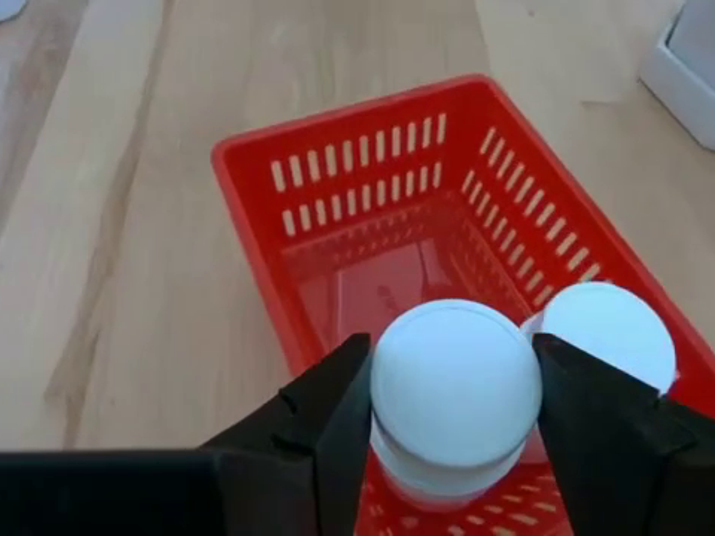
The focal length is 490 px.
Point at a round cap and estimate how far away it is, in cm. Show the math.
Position in the image: (455, 367)
Edge pixels: (456, 300), (456, 466)
Size in the image = 466 − 300 = 166 px
Real size ≈ 3.3 cm
Distance = focal length × real size ÷ size in the image = 490 × 3.3 ÷ 166 = 9.7 cm
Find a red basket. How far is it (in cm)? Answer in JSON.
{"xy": [408, 203], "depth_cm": 22.2}
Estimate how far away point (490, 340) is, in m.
0.100
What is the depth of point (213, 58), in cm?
26.7
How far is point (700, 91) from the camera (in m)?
0.257
